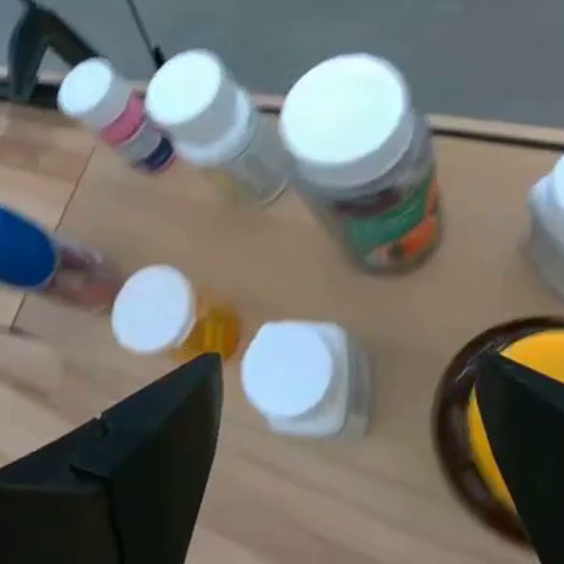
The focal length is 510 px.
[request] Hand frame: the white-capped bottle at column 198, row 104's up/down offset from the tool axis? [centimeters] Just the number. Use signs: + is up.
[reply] 5.1
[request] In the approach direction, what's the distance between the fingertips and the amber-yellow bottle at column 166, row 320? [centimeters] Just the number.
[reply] 13.4
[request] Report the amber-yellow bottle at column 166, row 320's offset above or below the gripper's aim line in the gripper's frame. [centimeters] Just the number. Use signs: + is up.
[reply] -4.9
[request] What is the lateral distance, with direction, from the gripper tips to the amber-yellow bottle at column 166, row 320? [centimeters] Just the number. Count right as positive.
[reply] -8.0
